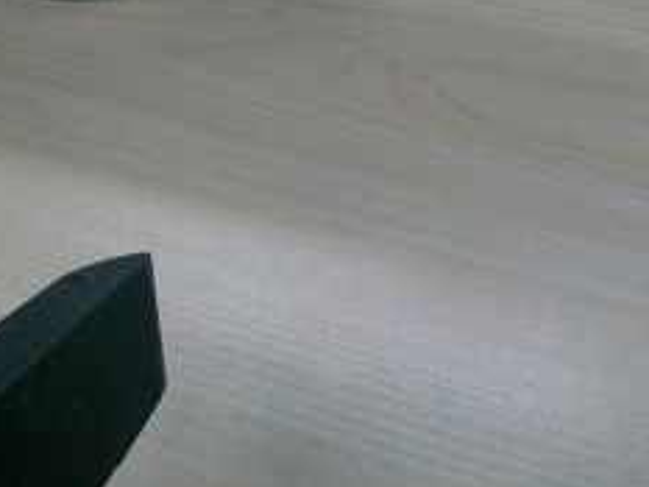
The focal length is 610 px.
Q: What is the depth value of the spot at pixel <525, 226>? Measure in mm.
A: Depth: 196 millimetres.
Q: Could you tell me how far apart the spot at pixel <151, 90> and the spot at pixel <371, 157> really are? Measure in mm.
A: Roughly 100 millimetres.
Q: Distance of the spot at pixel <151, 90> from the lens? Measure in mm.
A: About 257 millimetres from the camera.
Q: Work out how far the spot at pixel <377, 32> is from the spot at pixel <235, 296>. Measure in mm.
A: About 145 millimetres, straight-line.
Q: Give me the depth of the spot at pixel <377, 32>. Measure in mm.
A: Maybe 269 millimetres.
